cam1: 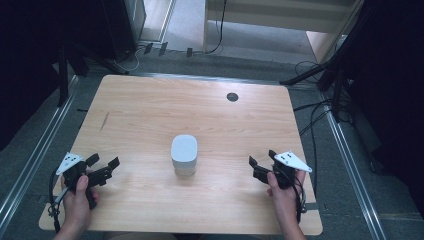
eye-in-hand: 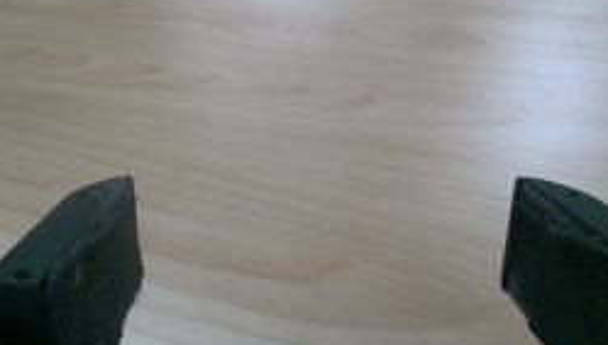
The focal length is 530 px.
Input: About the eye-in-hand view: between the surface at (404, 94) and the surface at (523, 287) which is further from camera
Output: The surface at (404, 94)
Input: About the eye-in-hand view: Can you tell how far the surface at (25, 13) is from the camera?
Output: Approximately 36.5 centimetres
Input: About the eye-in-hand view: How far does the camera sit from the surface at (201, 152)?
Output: Approximately 24.0 centimetres
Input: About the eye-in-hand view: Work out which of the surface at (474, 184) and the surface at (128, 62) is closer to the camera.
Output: The surface at (474, 184)
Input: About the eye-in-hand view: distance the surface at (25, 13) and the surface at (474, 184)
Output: Approximately 32.5 centimetres
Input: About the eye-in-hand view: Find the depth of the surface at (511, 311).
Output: Approximately 17.3 centimetres
